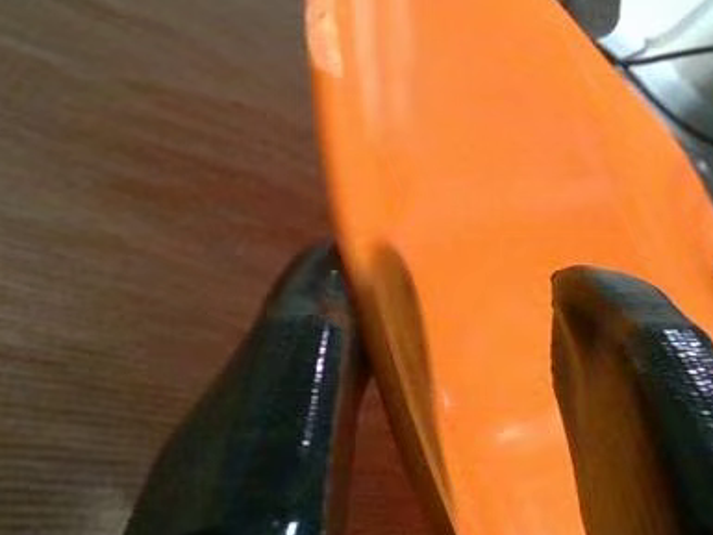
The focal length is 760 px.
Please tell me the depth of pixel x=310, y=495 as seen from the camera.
about 6.1 centimetres
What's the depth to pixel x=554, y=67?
about 22.0 centimetres
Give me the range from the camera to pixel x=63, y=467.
about 10.4 centimetres
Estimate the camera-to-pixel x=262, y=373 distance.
about 7.0 centimetres
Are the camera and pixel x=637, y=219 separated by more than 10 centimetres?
yes
